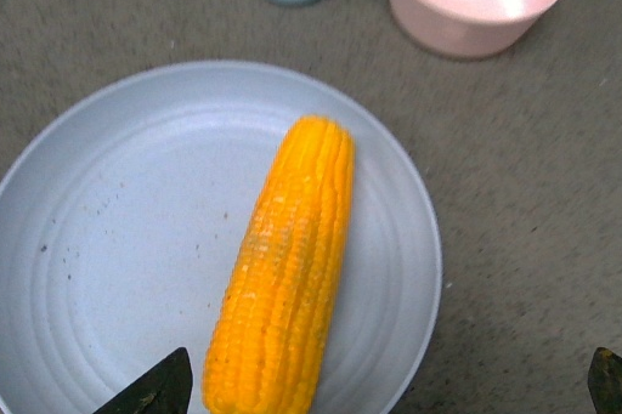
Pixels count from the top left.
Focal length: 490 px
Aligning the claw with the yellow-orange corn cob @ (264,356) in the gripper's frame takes 0.039m left and 0.063m down.
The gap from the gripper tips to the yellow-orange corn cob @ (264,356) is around 0.103m.
